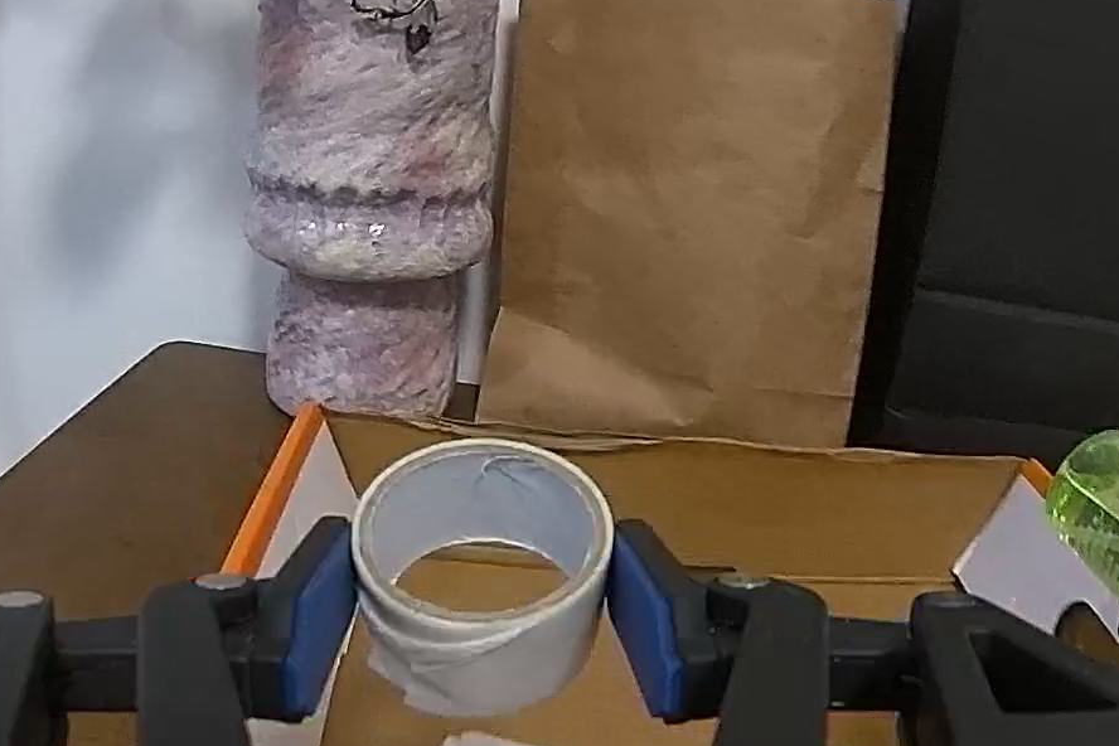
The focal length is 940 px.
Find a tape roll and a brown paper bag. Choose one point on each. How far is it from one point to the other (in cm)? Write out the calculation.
Tape roll: pixel (460, 665), depth ≈ 13.5 cm
Brown paper bag: pixel (697, 119), depth ≈ 47.4 cm
Gap in the image plane ≈ 19.0 cm
Depth gap = 47.4 - 13.5 = 33.9 cm
Distance = sqrt(gap in the image plane^2 + depth gap^2) = sqrt(19.0^2 + 33.9^2) = 38.9 cm
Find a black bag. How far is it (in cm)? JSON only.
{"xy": [1110, 114], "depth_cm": 38.7}
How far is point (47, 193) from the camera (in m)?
0.626
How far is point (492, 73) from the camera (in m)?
0.481
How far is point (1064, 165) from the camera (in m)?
0.400
